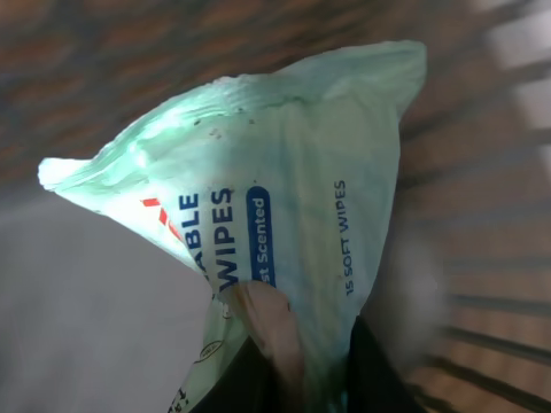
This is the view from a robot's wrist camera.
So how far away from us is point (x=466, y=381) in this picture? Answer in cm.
24.7 cm
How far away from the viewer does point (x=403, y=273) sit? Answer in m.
0.292 m
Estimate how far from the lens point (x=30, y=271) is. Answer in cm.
21.9 cm
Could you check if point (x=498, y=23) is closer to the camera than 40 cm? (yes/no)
yes
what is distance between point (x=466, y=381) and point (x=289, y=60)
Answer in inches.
9.6 in
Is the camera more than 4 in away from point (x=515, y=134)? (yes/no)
yes
